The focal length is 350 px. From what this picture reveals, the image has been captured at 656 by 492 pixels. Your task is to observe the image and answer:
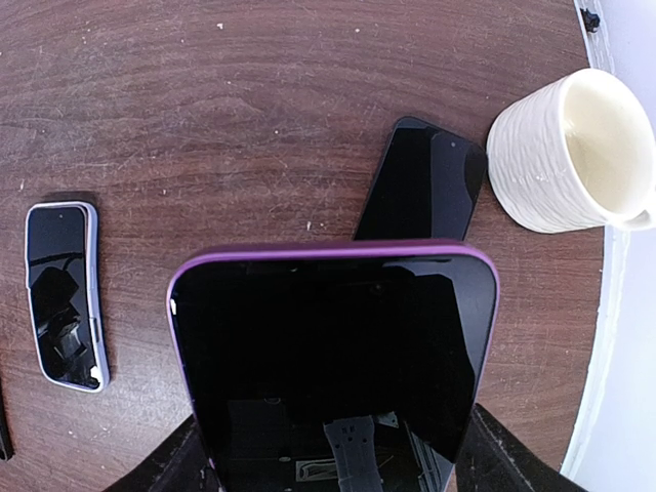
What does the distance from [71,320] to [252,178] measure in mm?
182

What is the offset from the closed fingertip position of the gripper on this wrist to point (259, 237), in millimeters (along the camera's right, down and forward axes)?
(-50, -59, 136)

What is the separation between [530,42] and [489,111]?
0.090 metres

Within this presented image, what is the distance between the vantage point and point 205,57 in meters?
0.225

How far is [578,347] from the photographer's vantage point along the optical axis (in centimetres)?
23.6

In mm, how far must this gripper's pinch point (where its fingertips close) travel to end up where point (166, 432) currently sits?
215

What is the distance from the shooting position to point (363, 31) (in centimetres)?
22.7

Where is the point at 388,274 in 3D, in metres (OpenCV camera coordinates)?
(0.011, 0.006, 0.068)

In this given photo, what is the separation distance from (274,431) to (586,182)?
0.272m

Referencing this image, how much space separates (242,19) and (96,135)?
0.480 feet

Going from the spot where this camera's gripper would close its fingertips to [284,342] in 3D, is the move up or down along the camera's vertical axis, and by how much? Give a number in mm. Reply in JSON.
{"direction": "up", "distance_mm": 34}

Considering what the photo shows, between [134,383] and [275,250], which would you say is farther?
[134,383]

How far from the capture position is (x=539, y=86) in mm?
232

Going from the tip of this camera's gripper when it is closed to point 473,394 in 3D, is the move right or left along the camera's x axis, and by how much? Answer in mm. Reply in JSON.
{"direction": "right", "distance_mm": 33}

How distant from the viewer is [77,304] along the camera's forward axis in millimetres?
212

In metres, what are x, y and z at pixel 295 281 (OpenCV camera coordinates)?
(-0.007, 0.007, 0.067)

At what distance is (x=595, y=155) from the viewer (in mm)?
204

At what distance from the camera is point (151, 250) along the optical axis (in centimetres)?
22.6

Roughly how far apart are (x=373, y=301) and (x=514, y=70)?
262 mm

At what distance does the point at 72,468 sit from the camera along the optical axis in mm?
226

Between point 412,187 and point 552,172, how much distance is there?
0.092 m

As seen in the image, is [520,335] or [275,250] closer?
[275,250]

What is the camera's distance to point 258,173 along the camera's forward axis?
0.227 m

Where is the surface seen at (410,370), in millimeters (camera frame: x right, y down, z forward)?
(17, 28, 73)

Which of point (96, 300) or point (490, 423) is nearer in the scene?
point (490, 423)
